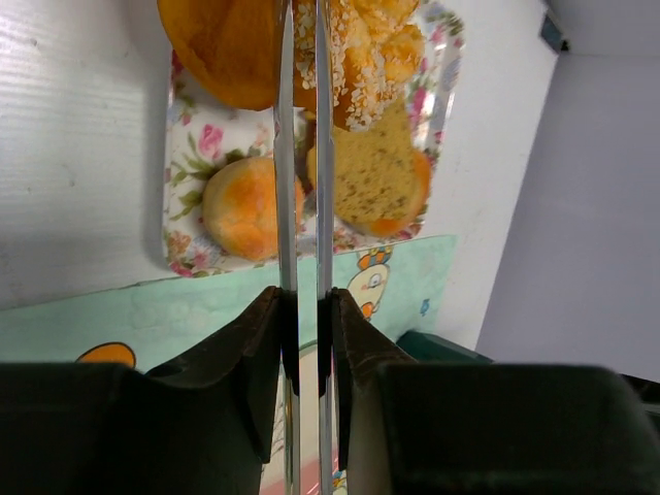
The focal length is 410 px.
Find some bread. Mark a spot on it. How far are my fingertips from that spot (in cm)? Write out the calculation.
Where the fingertips would meet: at (307, 297), depth: about 14.9 cm
Bread: at (239, 206), depth: about 22.8 cm
Forward = object depth - fingertip depth = 22.8 - 14.9 = 7.9 cm
Right of the fingertips: about -4.1 cm
Down from the fingertips: about -4.2 cm
Total distance = sqrt(forward^2 + right^2 + down^2) = sqrt(7.9^2 + (-4.1)^2 + (-4.2)^2) = 9.8 cm
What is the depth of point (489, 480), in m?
0.028
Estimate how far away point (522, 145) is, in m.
0.644
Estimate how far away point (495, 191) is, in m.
0.614
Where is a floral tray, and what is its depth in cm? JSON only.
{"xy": [211, 134], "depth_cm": 23.7}
